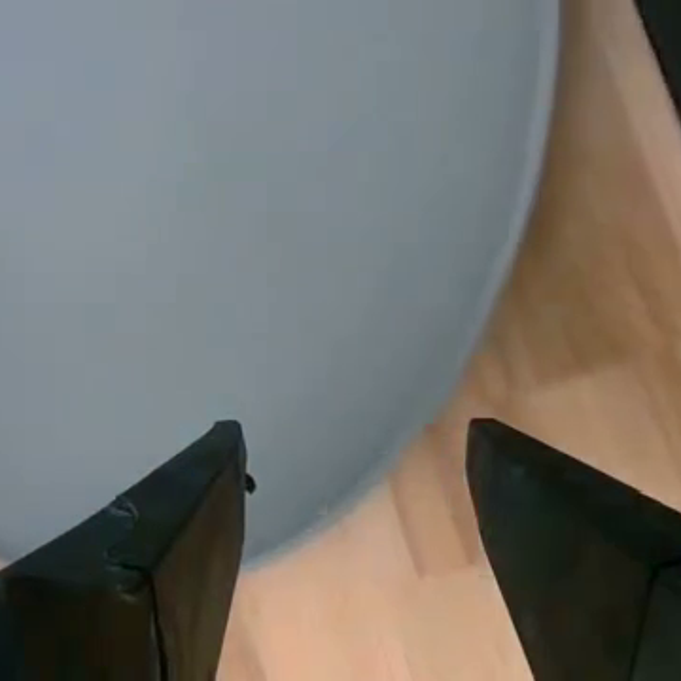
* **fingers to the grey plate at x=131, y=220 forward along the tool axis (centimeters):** 6.8
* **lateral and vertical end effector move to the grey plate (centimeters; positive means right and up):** [-5.6, +3.1]
